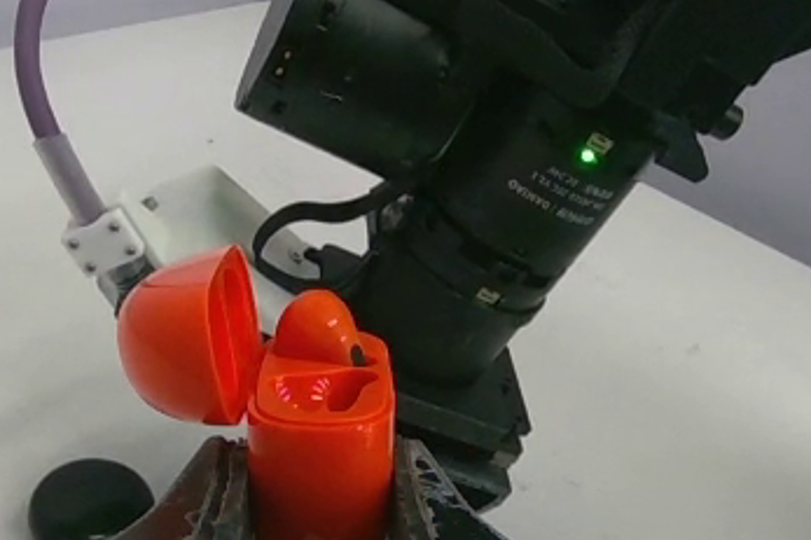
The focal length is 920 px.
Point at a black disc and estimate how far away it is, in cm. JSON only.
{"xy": [85, 501], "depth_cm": 35.6}
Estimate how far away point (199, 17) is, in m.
0.832
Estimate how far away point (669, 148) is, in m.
0.266
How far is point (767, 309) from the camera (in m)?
0.634
